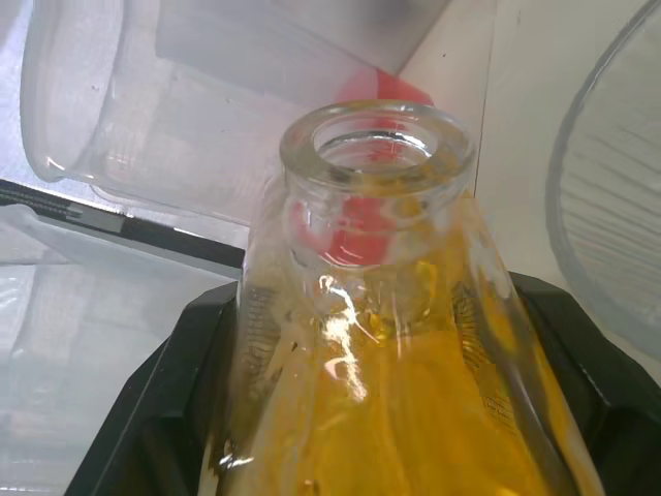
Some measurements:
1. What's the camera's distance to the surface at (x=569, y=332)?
about 6.7 cm
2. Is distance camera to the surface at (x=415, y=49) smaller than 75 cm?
yes
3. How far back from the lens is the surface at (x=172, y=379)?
about 6.1 cm
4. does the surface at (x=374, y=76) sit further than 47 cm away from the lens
no
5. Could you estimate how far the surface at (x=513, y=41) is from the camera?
about 29.2 cm
